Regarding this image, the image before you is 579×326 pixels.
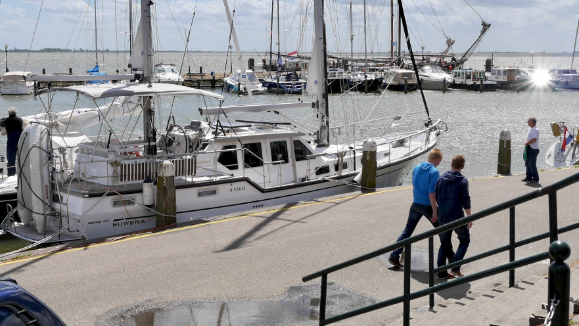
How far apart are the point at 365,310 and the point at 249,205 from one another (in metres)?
9.65

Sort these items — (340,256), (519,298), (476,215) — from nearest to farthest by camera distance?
(476,215), (519,298), (340,256)

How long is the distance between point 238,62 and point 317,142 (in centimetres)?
355

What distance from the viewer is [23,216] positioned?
44.6 feet

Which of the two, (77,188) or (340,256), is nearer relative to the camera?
(340,256)

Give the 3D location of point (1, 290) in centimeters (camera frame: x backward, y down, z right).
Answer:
(-403, 82, -187)

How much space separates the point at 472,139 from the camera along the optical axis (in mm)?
38239

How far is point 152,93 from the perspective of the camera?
1346cm

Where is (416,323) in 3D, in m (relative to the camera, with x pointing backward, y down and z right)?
(-6.44, 1.60, 1.26)

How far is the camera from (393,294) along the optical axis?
841cm

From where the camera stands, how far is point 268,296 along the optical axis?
8.49 meters

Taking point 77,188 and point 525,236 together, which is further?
point 77,188

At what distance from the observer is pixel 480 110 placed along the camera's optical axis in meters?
58.0

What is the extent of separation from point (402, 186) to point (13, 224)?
31.9ft

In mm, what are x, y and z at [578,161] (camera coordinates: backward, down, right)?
(-22855, -79, 10223)

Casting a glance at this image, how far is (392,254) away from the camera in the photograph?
963cm

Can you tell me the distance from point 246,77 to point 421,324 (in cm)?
1167

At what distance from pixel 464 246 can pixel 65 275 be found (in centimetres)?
593

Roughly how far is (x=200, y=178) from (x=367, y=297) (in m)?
7.17

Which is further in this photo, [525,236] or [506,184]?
[506,184]

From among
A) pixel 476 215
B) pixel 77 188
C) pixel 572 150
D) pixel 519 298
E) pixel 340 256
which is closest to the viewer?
pixel 476 215

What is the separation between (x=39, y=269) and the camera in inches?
397

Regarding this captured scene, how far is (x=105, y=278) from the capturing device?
9449 millimetres
